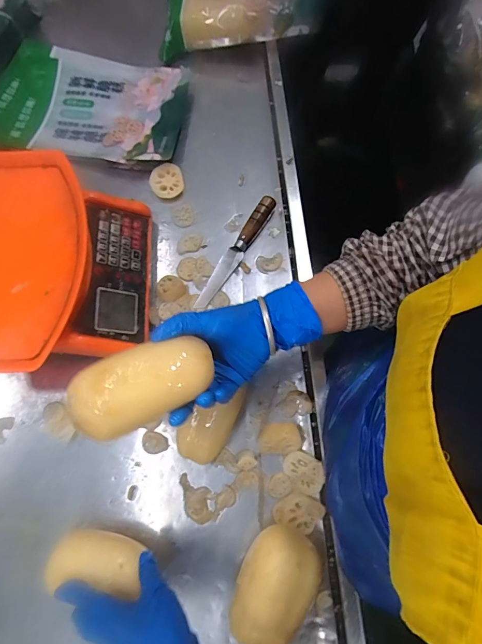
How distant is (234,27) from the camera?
2.052 feet

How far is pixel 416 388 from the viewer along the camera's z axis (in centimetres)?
20.8

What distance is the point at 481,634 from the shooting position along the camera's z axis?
0.156 m

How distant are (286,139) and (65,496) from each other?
619mm

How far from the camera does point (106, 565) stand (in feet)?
1.292

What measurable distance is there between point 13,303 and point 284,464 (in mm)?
390

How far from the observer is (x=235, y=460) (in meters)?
0.479

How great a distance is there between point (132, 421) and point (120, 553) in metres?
0.199

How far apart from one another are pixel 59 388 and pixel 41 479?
0.391 ft

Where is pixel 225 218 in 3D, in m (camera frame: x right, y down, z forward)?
(-0.024, -0.169, 0.580)

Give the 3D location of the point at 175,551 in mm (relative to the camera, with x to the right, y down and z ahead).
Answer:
(-83, 291, 453)

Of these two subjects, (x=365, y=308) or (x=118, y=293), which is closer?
(x=365, y=308)

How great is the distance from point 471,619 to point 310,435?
32.5cm

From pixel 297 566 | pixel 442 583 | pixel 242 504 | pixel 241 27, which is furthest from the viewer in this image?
pixel 241 27

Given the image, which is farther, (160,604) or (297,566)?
(297,566)

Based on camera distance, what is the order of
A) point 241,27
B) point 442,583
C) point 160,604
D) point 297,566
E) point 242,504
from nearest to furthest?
point 442,583, point 160,604, point 297,566, point 242,504, point 241,27

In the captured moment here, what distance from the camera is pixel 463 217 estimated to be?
30.3 cm

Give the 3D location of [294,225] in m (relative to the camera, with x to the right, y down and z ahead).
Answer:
(0.083, -0.149, 0.554)

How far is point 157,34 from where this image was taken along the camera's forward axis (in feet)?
2.650

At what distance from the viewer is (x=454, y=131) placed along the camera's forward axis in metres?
0.676

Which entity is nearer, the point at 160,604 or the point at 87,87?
the point at 160,604

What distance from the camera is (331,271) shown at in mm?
366

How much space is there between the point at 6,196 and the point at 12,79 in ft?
1.156
